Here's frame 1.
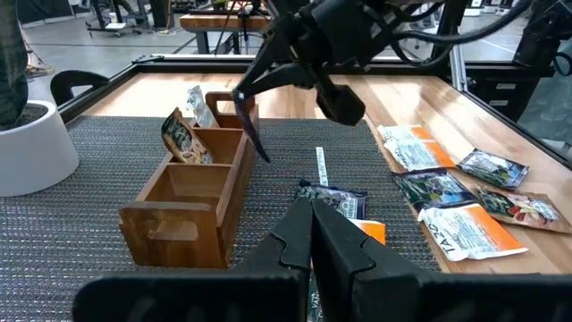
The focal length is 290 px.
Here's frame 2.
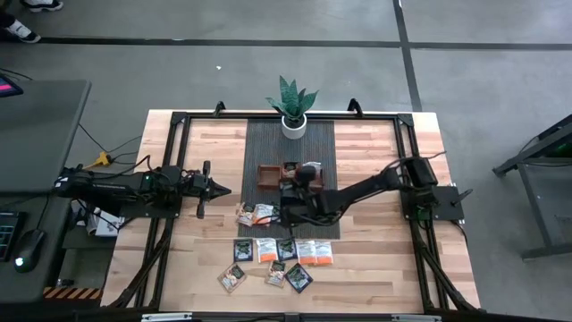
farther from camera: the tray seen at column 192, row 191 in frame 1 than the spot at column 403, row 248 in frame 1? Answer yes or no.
Yes.
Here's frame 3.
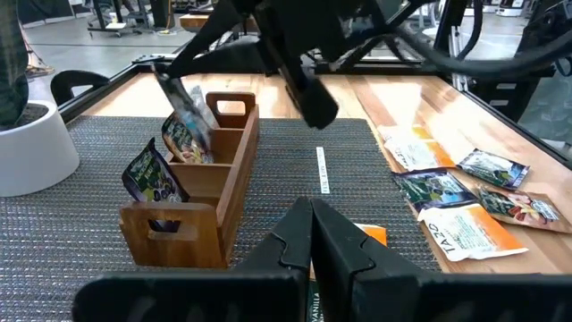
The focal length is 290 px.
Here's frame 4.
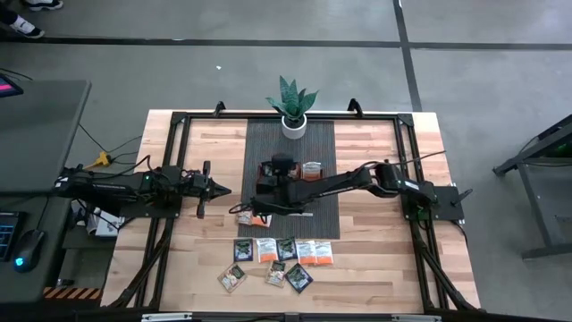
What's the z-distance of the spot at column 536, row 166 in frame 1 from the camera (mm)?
375
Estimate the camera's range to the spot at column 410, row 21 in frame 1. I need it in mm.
246
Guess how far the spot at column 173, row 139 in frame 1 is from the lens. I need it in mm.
293
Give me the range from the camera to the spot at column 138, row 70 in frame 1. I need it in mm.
697
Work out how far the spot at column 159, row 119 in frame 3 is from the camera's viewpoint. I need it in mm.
475
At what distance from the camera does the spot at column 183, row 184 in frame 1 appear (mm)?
298
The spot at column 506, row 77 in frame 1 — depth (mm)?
733
